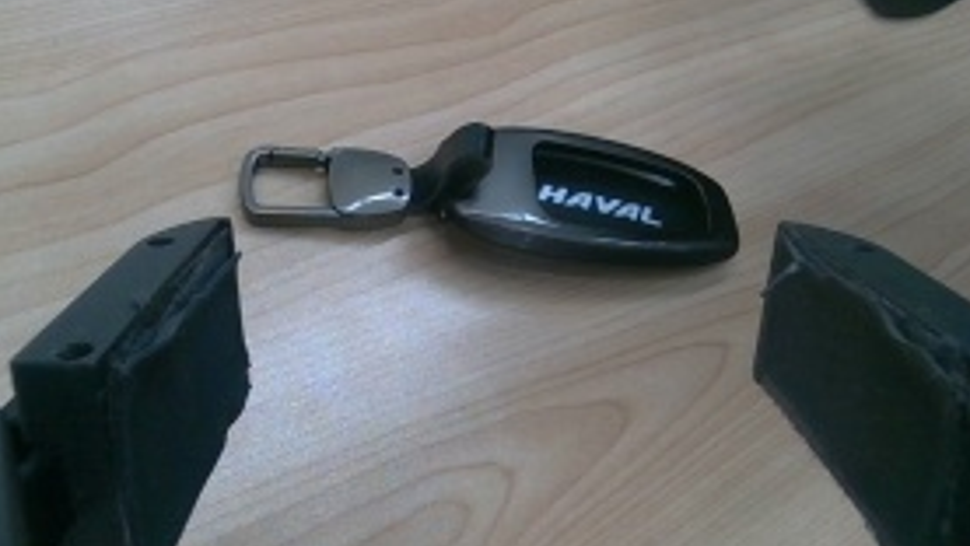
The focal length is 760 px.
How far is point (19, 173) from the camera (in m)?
0.18
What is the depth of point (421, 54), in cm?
23.0
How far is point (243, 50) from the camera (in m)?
0.21
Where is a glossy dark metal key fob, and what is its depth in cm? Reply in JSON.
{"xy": [555, 194], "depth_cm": 19.9}
